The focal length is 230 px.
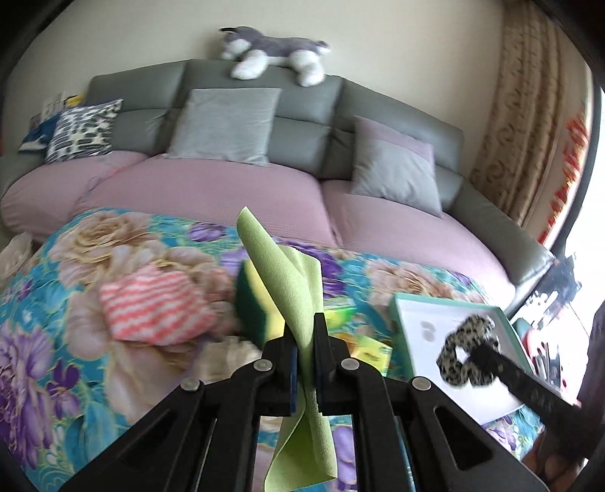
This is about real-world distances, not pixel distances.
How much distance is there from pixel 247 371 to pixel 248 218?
0.258 feet

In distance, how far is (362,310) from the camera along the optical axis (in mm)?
342

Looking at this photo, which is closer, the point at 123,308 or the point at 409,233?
the point at 123,308

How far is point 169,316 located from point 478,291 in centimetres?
64.2

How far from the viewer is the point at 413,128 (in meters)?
0.923

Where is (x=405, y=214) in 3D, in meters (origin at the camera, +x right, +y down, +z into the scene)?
(0.354, -0.157, 0.726)

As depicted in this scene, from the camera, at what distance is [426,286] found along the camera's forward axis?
429 mm

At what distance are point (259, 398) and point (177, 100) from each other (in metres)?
1.284

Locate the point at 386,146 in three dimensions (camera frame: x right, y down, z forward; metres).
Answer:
(0.332, -0.444, 0.787)

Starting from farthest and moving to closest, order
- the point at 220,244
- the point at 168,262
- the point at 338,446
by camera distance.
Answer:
the point at 220,244 → the point at 168,262 → the point at 338,446

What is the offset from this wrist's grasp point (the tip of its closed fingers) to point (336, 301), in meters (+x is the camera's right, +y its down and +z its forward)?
(0.044, 0.015, 0.150)

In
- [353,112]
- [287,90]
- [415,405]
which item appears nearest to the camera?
[415,405]

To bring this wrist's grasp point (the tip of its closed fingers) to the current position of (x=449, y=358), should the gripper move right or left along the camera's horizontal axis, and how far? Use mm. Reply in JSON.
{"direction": "right", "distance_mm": 125}

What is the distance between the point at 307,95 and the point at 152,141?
2.458ft

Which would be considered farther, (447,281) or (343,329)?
(447,281)

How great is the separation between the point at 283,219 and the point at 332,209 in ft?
0.794

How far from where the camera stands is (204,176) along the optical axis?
597mm

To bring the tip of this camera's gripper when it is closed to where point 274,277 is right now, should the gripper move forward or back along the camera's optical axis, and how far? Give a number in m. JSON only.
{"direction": "back", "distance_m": 0.022}

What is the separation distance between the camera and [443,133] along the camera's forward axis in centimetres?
95.4

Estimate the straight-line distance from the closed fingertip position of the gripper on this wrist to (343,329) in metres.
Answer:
0.193

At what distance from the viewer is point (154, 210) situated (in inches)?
16.84

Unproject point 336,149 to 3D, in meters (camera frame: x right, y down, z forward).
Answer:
(0.154, -0.486, 0.927)

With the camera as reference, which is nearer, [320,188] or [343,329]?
[343,329]

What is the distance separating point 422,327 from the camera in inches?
12.96

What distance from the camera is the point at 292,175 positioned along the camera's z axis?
80.6 cm

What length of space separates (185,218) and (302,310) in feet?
1.375

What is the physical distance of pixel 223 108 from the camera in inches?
28.41
